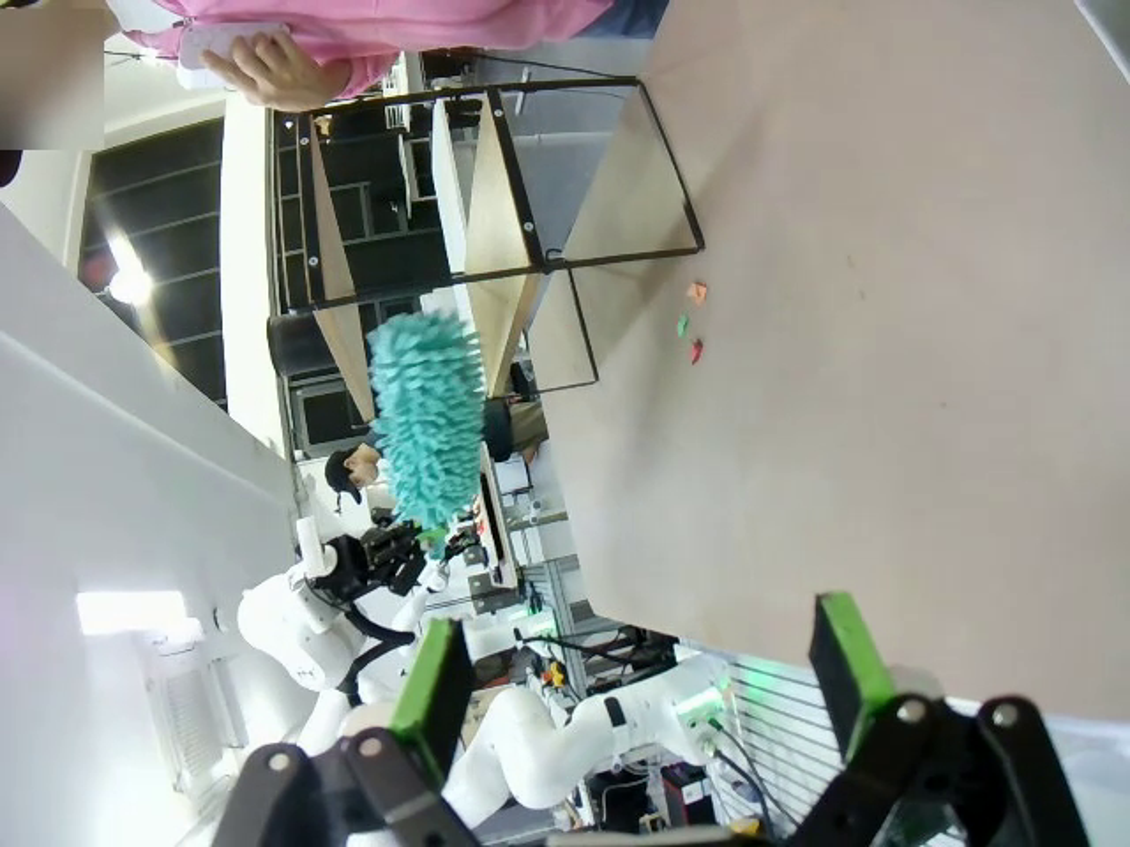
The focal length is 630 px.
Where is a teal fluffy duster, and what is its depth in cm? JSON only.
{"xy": [426, 369], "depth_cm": 55.4}
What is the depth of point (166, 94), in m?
4.227
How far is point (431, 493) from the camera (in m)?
0.669
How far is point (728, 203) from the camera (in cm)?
48.3
